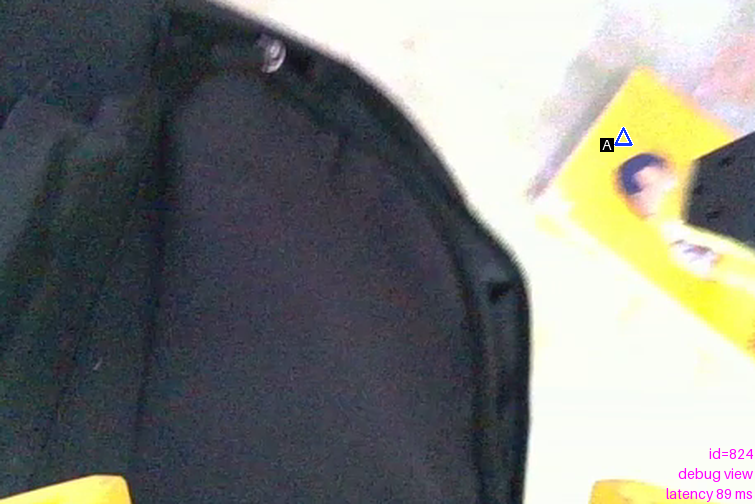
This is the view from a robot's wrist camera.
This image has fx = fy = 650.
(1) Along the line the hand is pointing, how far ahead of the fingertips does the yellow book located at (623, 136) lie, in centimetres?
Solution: 33.1 centimetres.
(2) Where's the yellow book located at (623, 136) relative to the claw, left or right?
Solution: Right.
